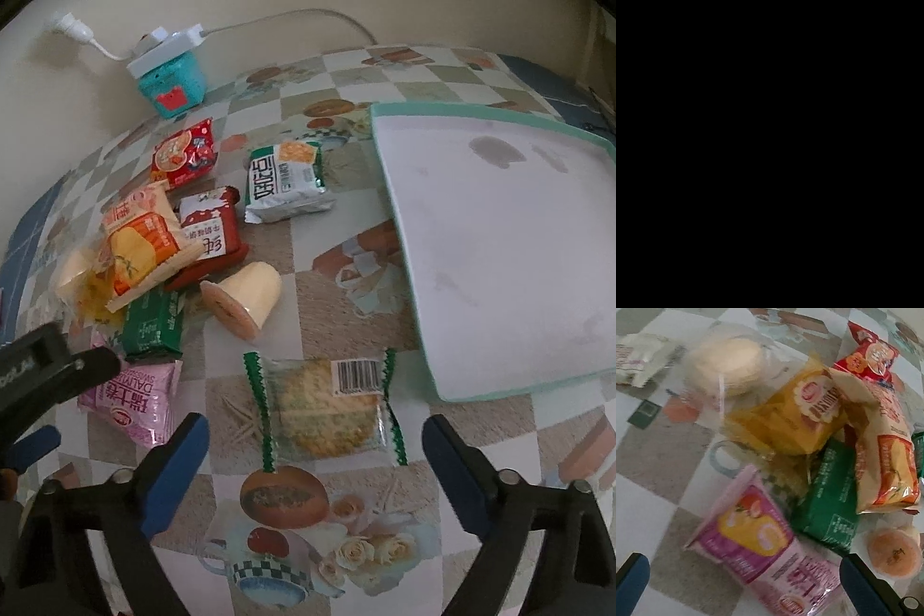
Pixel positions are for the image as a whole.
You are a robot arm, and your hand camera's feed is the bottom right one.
Compare the depth of the pink cake packet seen at x=766, y=551 and the point at x=846, y=339. Which is farther?
Answer: The point at x=846, y=339.
I'm trying to figure out how much farther back the point at x=676, y=394 is than the yellow packet seen at x=799, y=415. Any idea? No need to be exact.
Answer: Approx. 27 millimeters.
Measured from the camera, is the point at x=718, y=539 farther than the point at x=920, y=433?
Answer: No.
In this picture, how far from the camera is the point at x=701, y=584? No need to be exact.
Answer: Approx. 130 millimeters.
How far would I have to move to get from the point at x=676, y=394 to the pink cake packet seen at x=766, y=551 in a straight line? No need to be exact.
Answer: Approx. 138 millimeters.
